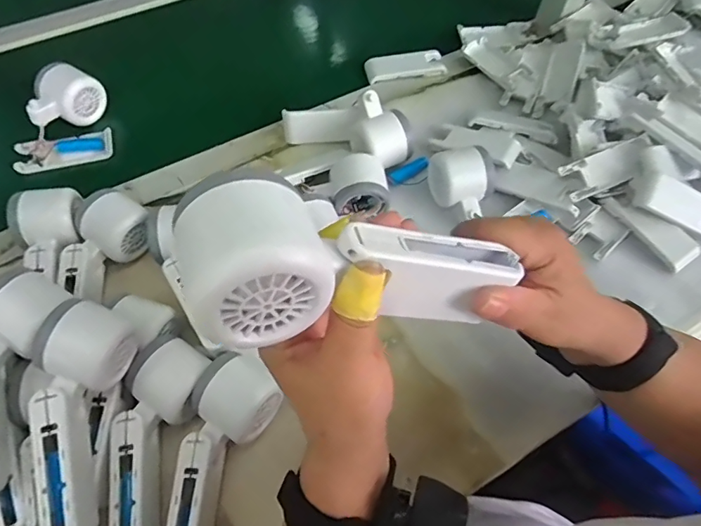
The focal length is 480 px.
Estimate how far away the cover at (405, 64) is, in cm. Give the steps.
Endpoints: (365, 73), (442, 62)
True size ≈ 10.4 cm
Size in pixels = √((442 − 365)² + (73 − 62)²) = 78 px
Distance from the camera = focal length × true size ÷ size in pixels = 480 × 10.4 ÷ 78 = 64.0 cm
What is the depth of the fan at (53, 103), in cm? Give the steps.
Endpoints: (63, 62), (63, 168)
True size ≈ 12.4 cm
Size in pixels = 168 − 62 = 106 px
Distance from the camera = focal length × true size ÷ size in pixels = 480 × 12.4 ÷ 106 = 56.2 cm
